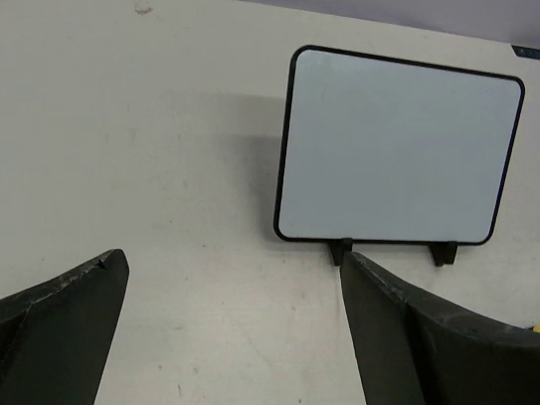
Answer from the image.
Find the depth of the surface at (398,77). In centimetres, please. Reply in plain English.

The camera sees the surface at (398,77) at a depth of 43.9 cm.

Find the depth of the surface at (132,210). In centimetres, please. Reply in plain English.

Seen from the camera, the surface at (132,210) lies at a depth of 43.4 cm.

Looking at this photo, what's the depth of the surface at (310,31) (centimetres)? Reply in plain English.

The distance from the camera to the surface at (310,31) is 67.0 cm.

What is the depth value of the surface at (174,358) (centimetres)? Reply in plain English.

The photo places the surface at (174,358) at a depth of 37.5 cm.

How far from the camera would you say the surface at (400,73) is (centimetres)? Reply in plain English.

From where the picture was taken, the surface at (400,73) is about 43.9 cm away.

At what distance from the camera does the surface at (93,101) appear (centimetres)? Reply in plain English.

The surface at (93,101) has a depth from the camera of 48.8 cm.

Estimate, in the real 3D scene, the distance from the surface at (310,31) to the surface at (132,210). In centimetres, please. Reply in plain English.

The segment joining the surface at (310,31) and the surface at (132,210) has a length of 43.9 cm.

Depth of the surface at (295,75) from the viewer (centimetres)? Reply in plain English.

The camera is separated from the surface at (295,75) by 41.1 cm.

